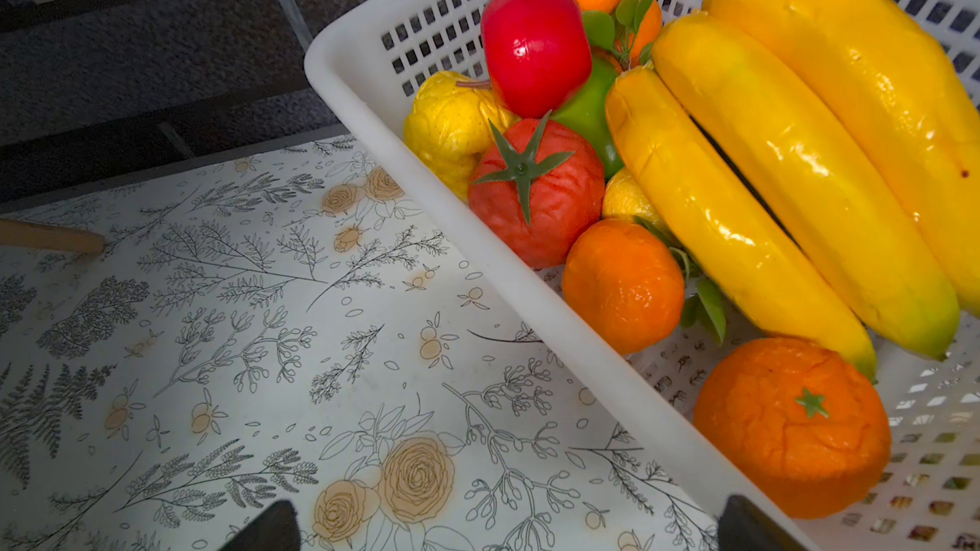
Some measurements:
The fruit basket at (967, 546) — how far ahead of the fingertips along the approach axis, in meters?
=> 0.011 meters.
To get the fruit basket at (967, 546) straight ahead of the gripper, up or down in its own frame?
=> Down.
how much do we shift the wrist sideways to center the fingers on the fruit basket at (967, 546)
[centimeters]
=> Right: 12.5 centimeters.
